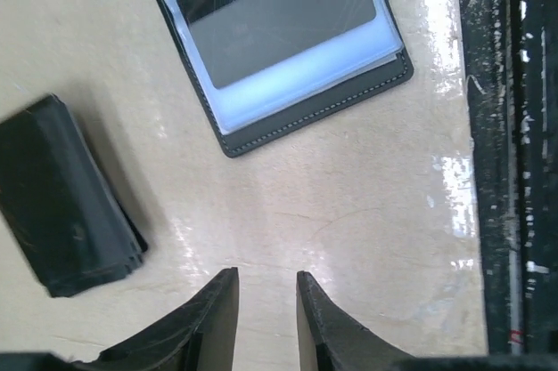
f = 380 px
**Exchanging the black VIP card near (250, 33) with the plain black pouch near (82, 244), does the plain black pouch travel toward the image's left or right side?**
right

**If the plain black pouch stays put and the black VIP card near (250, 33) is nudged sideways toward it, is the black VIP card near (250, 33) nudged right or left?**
left

